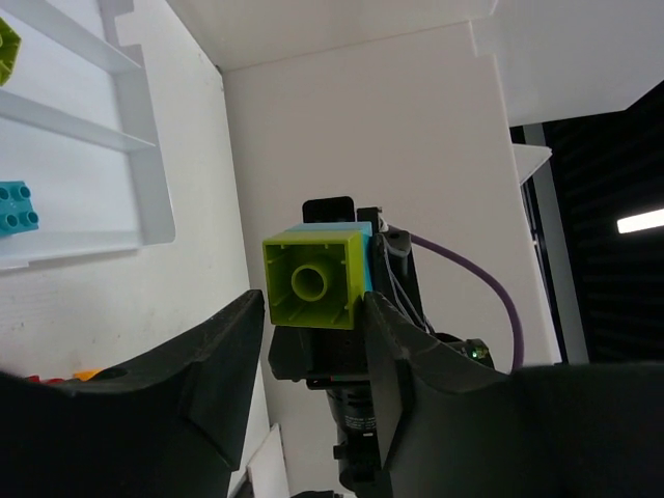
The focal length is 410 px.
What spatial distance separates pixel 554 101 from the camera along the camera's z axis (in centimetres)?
109.4

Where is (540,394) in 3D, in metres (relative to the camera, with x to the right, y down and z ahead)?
(0.017, 0.011, 0.033)

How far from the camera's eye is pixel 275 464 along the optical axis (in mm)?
726

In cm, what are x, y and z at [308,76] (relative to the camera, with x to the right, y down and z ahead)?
(-5.2, -36.2, 82.0)

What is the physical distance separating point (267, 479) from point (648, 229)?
341.9 centimetres

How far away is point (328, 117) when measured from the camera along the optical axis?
811 millimetres

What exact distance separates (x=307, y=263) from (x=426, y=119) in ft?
2.373

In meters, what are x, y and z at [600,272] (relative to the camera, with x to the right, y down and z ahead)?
(2.380, 0.156, 3.596)

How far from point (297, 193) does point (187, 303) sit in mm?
376

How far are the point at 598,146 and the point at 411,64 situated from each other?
10.954 feet

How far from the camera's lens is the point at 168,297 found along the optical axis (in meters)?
0.457

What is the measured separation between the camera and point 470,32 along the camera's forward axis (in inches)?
31.01

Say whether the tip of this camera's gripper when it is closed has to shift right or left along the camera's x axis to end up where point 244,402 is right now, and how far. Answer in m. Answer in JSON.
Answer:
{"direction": "left", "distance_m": 0.020}

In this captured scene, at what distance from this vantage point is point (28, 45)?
0.303m

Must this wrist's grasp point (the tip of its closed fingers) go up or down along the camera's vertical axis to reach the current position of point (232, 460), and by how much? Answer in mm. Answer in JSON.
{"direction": "down", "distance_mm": 36}

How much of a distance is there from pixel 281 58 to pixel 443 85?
329 mm

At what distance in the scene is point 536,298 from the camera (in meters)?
0.752

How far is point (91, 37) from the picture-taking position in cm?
33.9

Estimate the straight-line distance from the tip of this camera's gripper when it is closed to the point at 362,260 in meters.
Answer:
0.022

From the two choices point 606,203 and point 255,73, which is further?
point 606,203

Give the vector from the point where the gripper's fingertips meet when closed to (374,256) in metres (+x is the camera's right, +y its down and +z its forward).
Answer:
(0.022, -0.015, 0.019)

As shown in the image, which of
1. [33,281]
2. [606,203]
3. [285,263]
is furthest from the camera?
[606,203]

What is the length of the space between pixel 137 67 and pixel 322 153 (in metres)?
0.441

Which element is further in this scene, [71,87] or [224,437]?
[71,87]

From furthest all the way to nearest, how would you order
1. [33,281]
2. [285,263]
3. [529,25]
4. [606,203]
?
1. [606,203]
2. [529,25]
3. [33,281]
4. [285,263]

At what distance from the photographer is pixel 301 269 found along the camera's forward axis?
0.140m

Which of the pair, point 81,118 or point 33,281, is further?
point 81,118
